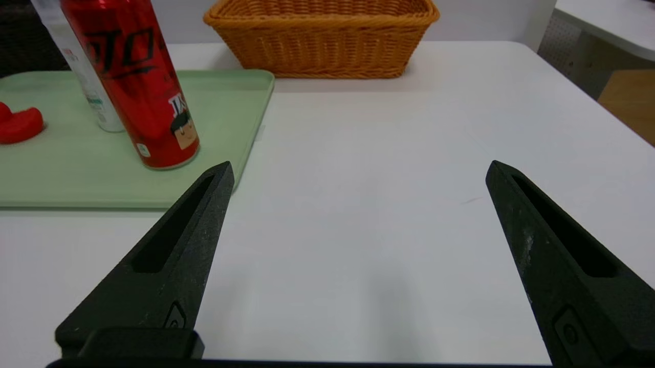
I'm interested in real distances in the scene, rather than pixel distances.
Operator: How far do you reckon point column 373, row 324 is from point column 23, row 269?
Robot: approximately 24.4 centimeters
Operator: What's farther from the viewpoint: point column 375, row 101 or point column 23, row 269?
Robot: point column 375, row 101
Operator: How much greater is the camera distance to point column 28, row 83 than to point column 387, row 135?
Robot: approximately 11.4 centimeters
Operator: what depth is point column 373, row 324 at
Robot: approximately 19.6 centimeters
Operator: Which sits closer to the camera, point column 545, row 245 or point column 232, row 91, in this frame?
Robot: point column 545, row 245
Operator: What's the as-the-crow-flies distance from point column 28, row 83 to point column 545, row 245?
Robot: approximately 63.3 centimeters
